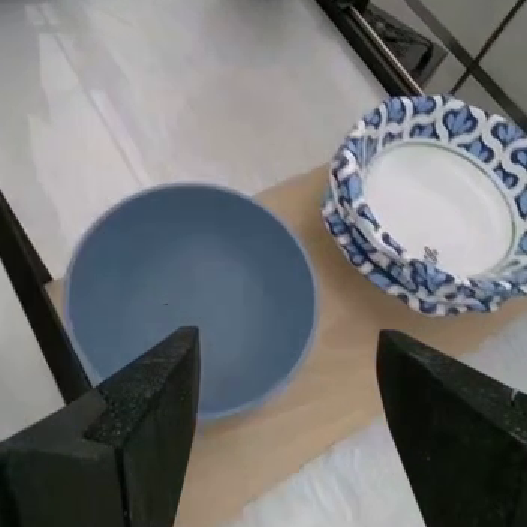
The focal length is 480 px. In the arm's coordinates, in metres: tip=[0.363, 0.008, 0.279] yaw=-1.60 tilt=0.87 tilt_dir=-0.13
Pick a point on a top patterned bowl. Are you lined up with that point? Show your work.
Top patterned bowl: at (451, 193)
Where the gripper would land if it went straight down: (219, 465)
Gap right in the picture ≈ 0.186 m
Gap up in the picture ≈ 0.212 m
Picture right, in the arm's axes = (cos(yaw), sin(yaw)) = (cos(-1.60), sin(-1.60)) = (-0.029, -1.000)
Picture up, in the arm's axes = (-sin(yaw), cos(yaw)) = (1.000, -0.029)
Move = gap right * picture right + gap up * picture up = 0.186 * (-0.029, -1.000) + 0.212 * (1.000, -0.029) = (0.207, -0.192) m
Goal = tip + move = (0.363, 0.008) + (0.207, -0.192) = (0.570, -0.184) m
Distance to move = sqrt(0.207^2 + (-0.192)^2) = 0.282 m
Lined up (within 0.02 m)? 0.282 >= 0.02, so no
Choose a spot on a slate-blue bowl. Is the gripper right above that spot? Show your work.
Slate-blue bowl: at (187, 261)
Where the gripper would land if it went straight down: (219, 465)
Gap right in the picture ≈ -0.029 m
Gap up in the picture ≈ 0.121 m
Picture right, in the arm's axes = (cos(yaw), sin(yaw)) = (cos(-1.60), sin(-1.60)) = (-0.029, -1.000)
Picture up, in the arm's axes = (-sin(yaw), cos(yaw)) = (1.000, -0.029)
Move = gap right * picture right + gap up * picture up = -0.029 * (-0.029, -1.000) + 0.121 * (1.000, -0.029) = (0.122, 0.025) m
Goal = tip + move = (0.363, 0.008) + (0.122, 0.025) = (0.485, 0.033) m
Distance to move = sqrt(0.122^2 + 0.025^2) = 0.125 m
Lined up (within 0.02 m)? 0.125 >= 0.02, so no
